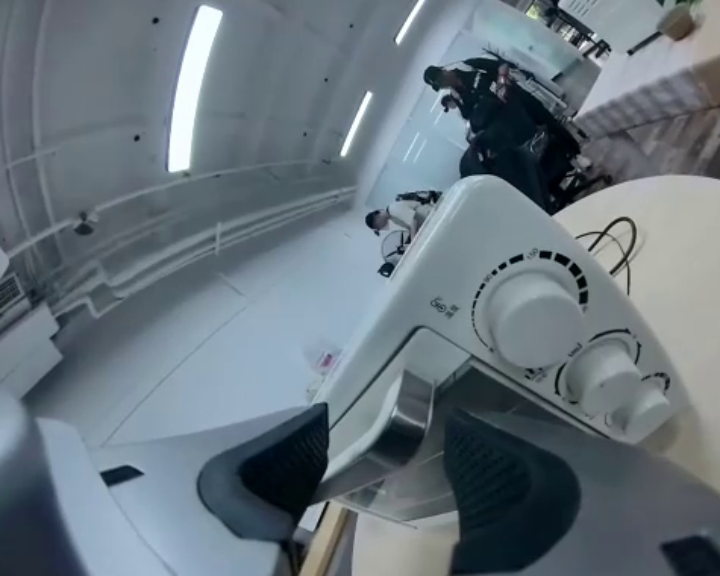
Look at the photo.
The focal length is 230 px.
distance from camera to the metal door handle @ [402, 425]: 0.10 meters
nearest to cam (point [323, 284]|the knobs @ [532, 309]): the knobs @ [532, 309]
distance from camera to point [393, 420]: 0.10 meters
sensor-to-point [529, 335] distance: 0.07 meters
point [262, 250] z-depth: 3.53 meters
greater camera distance (point [279, 96], point [228, 332]): point [279, 96]
estimated depth of point [334, 337]: 2.79 meters
